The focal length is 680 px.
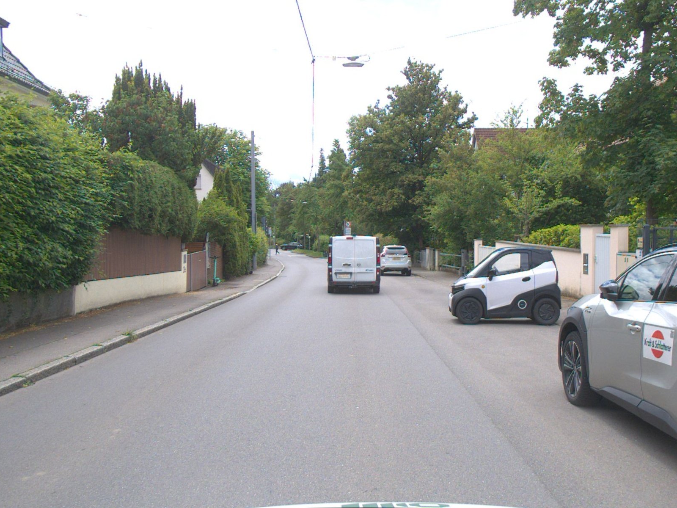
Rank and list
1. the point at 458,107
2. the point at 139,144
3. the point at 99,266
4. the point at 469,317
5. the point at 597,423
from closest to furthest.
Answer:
the point at 597,423 < the point at 469,317 < the point at 99,266 < the point at 139,144 < the point at 458,107

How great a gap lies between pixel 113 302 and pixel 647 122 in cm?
1434

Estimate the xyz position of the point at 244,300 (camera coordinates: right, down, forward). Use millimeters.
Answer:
(-2999, 1414, 22047)

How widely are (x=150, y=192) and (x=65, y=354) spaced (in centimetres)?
749

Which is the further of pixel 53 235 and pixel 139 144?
pixel 139 144

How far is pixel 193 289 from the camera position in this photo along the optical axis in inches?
986

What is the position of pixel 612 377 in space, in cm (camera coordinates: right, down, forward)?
(246, 106, 607)

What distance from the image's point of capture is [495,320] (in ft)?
48.5

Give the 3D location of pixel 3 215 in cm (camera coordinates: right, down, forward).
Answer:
(-475, -52, 983)

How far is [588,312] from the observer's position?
6792mm

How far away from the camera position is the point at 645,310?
5.50 metres

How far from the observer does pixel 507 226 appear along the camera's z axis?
1286 inches

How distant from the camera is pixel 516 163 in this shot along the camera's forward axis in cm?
3427

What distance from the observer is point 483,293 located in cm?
1411

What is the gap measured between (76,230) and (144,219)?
4572 millimetres

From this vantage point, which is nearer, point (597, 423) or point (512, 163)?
point (597, 423)

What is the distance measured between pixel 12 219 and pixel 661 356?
9.00 metres

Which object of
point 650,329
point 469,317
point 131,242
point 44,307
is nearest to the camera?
point 650,329

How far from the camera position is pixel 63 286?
523 inches

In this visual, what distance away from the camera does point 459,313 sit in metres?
14.4

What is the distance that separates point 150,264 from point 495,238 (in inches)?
747

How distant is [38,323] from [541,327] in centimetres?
955

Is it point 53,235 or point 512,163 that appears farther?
point 512,163
